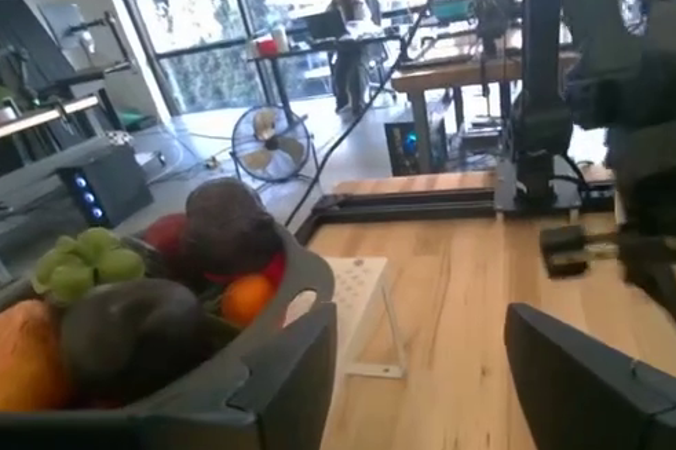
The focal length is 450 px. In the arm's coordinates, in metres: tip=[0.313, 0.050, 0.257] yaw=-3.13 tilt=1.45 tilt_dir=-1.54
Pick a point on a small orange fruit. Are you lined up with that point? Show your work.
Small orange fruit: pixel (249, 293)
Spot straight below the gripper: below the picture
Offset right in the picture ≈ -0.099 m
Offset up in the picture ≈ 0.119 m
Picture right, in the arm's axes = (cos(yaw), sin(yaw)) = (cos(-3.13), sin(-3.13)) = (-1.000, -0.012)
Picture up, in the arm's axes = (-sin(yaw), cos(yaw)) = (0.012, -1.000)
Move = offset right * picture right + offset up * picture up = -0.099 * (-1.000, -0.012) + 0.119 * (0.012, -1.000) = (0.100, -0.118) m
Target = tip + move = (0.313, 0.050) + (0.100, -0.118) = (0.413, -0.068) m
Length of the move = sqrt(0.100^2 + (-0.118)^2) = 0.155 m
Lined up (within 0.02 m)? 0.155 >= 0.02, so no
